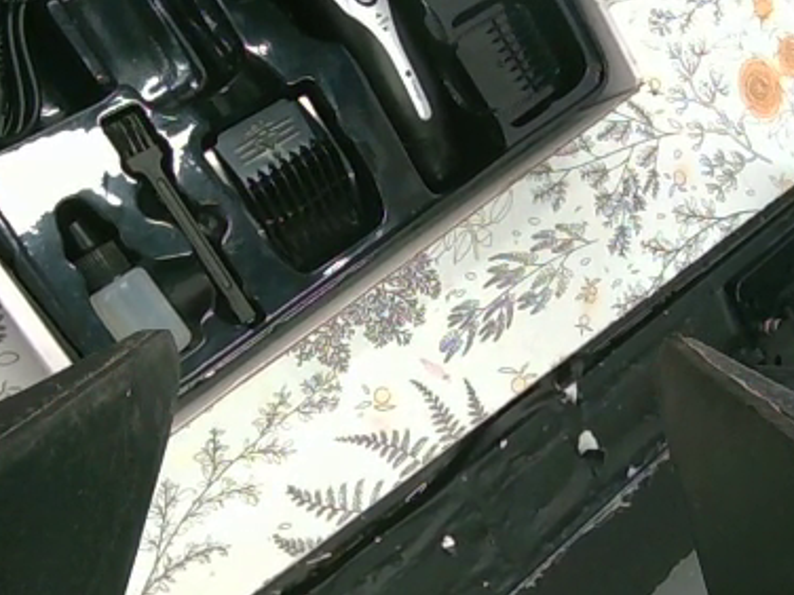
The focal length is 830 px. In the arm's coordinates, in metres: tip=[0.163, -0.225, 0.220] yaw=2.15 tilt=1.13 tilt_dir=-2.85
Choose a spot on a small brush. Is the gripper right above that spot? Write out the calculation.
Small brush: pixel (129, 129)
Going straight down, the gripper lands at: (195, 370)
Error right in the picture ≈ -0.026 m
Error up in the picture ≈ 0.079 m
Picture right, in the arm's axes = (cos(yaw), sin(yaw)) = (cos(2.15), sin(2.15)) = (-0.547, 0.837)
Picture up, in the arm's axes = (-sin(yaw), cos(yaw)) = (-0.837, -0.547)
Move = error right * picture right + error up * picture up = -0.026 * (-0.547, 0.837) + 0.079 * (-0.837, -0.547) = (-0.052, -0.065) m
Goal = tip + move = (0.163, -0.225) + (-0.052, -0.065) = (0.111, -0.290) m
Distance to move = sqrt((-0.052)^2 + (-0.065)^2) = 0.083 m
Lined up (within 0.02 m)? 0.083 >= 0.02, so no
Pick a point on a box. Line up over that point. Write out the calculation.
Box: pixel (172, 39)
Going straight down, the gripper lands at: (195, 370)
Error right in the picture ≈ -0.008 m
Error up in the picture ≈ 0.127 m
Picture right, in the arm's axes = (cos(yaw), sin(yaw)) = (cos(2.15), sin(2.15)) = (-0.547, 0.837)
Picture up, in the arm's axes = (-sin(yaw), cos(yaw)) = (-0.837, -0.547)
Move = error right * picture right + error up * picture up = -0.008 * (-0.547, 0.837) + 0.127 * (-0.837, -0.547) = (-0.102, -0.076) m
Goal = tip + move = (0.163, -0.225) + (-0.102, -0.076) = (0.061, -0.301) m
Distance to move = sqrt((-0.102)^2 + (-0.076)^2) = 0.127 m
Lined up already (within 0.02 m)? 0.127 >= 0.02, so no
